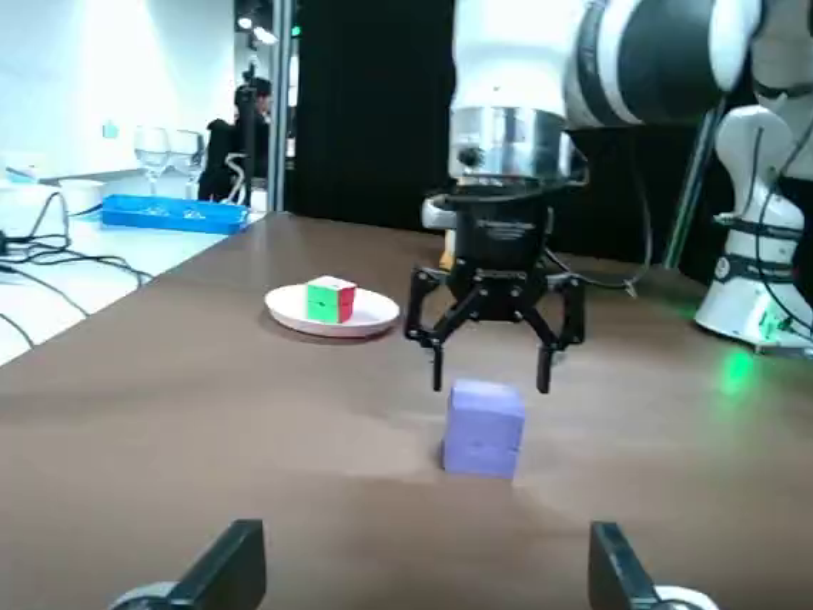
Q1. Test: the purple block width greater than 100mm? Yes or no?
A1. No.

